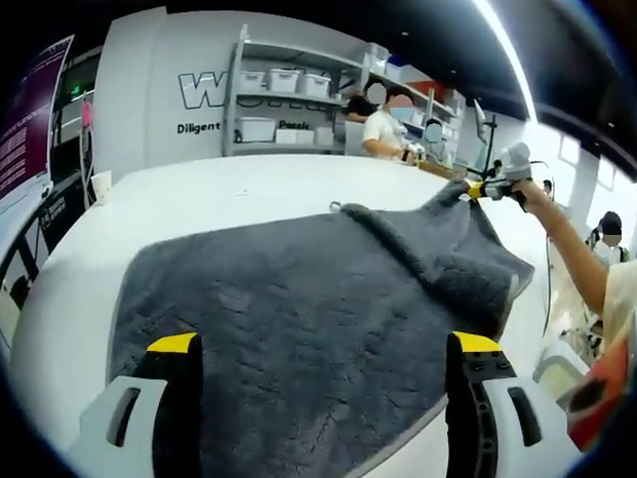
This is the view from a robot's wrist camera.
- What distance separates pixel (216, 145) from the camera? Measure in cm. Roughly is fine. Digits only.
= 222
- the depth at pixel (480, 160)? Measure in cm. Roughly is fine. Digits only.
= 158
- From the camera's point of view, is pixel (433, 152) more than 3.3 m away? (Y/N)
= N
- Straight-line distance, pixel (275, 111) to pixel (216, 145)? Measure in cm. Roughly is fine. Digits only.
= 84
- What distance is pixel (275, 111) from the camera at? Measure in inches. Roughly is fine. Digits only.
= 94
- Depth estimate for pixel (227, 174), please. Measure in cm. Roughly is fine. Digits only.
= 61
